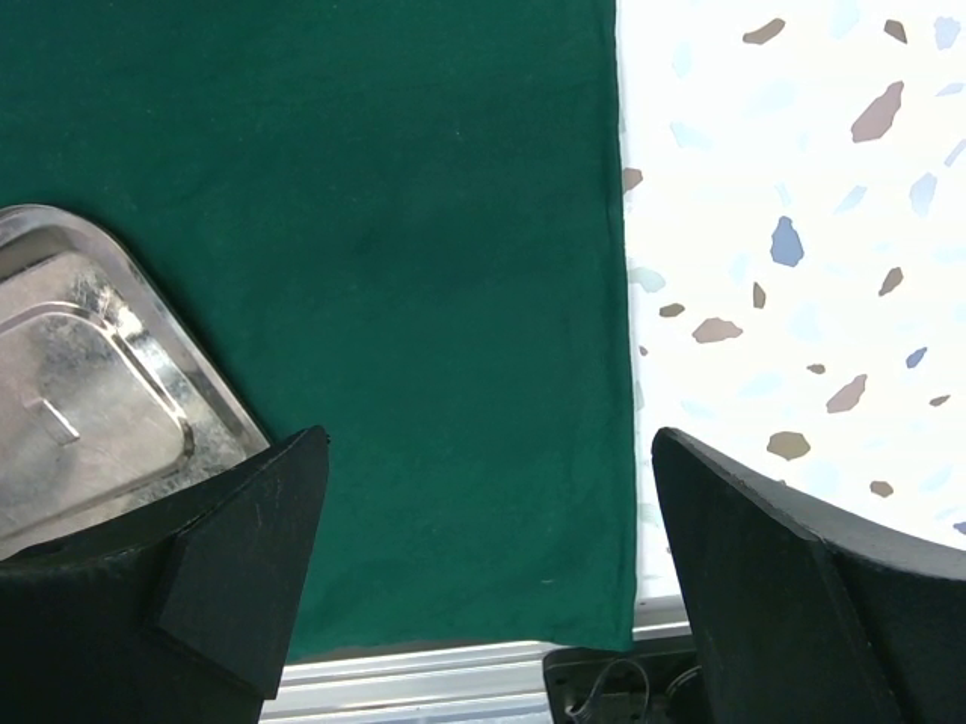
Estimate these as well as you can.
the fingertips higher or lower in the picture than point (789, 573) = higher
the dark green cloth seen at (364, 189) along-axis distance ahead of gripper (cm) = 11.8
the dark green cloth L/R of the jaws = left
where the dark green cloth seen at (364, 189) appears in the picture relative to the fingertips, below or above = above
